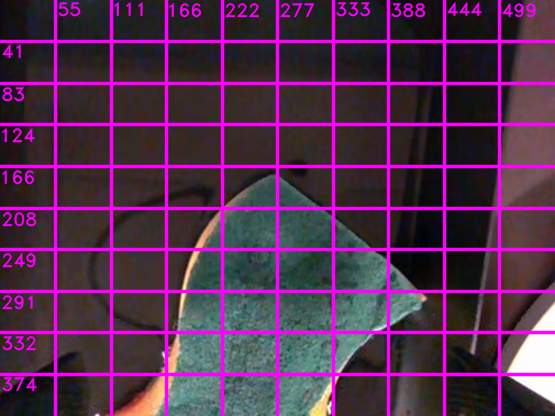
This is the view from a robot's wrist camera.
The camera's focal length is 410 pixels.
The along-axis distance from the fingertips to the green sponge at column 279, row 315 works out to three centimetres.
